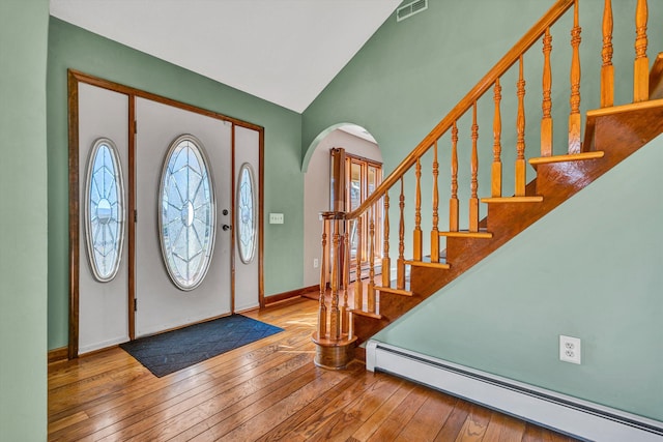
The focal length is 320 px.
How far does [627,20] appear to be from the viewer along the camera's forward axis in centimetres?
221

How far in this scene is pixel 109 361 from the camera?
2350 mm

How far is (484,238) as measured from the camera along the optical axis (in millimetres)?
1797

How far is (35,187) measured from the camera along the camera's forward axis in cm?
103

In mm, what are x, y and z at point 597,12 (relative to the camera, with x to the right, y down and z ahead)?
(1954, -1532, 2334)

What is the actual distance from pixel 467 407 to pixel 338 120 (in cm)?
304

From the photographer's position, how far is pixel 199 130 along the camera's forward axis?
3090 millimetres

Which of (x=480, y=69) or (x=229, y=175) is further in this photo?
(x=229, y=175)

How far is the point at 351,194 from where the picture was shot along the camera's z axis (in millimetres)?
5348

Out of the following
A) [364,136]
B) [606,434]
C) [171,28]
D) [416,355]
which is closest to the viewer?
[606,434]

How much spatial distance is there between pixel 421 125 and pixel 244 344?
258 cm

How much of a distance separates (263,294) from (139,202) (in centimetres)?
166

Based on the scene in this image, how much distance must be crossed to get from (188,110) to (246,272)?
1.76 metres

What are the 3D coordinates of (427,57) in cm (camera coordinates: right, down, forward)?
(93, -158, 306)

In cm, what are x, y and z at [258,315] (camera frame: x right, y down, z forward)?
(-80, 103, 346)

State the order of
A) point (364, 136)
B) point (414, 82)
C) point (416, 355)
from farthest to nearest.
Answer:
1. point (364, 136)
2. point (414, 82)
3. point (416, 355)

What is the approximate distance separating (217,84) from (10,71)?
8.28ft

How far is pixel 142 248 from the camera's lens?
2.75 meters

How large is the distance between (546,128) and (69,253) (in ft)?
10.5

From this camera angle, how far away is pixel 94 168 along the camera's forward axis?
2.48 metres

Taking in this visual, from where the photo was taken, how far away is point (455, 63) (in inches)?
115

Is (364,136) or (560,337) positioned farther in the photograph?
(364,136)

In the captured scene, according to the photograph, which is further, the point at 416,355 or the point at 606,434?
the point at 416,355
